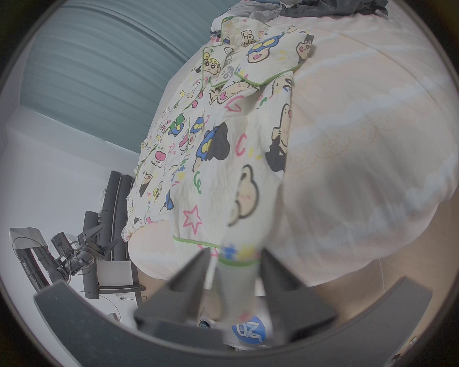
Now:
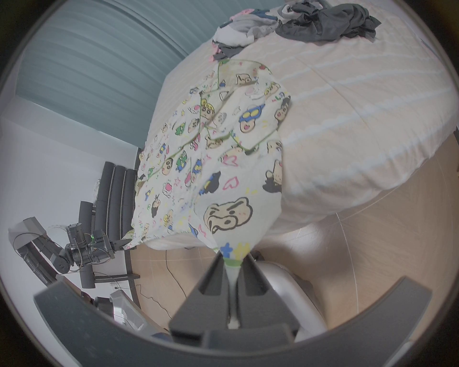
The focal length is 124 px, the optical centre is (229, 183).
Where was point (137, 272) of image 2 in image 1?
[143, 284]
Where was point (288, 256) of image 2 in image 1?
hidden
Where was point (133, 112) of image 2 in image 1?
[137, 120]
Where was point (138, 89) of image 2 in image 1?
[140, 96]
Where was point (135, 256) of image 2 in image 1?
hidden
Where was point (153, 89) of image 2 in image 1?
[156, 96]
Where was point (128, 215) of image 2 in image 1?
hidden
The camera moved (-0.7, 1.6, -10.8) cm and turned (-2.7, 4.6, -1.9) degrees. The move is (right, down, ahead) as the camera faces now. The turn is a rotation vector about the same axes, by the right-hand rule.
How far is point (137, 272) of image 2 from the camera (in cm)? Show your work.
Match in image 1: (143, 284)
Lens distortion: too large to triangulate
Estimated depth ≈ 116.9 cm
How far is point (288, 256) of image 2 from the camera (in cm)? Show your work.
Match in image 1: hidden, so can't triangulate
Estimated depth ≈ 48.2 cm
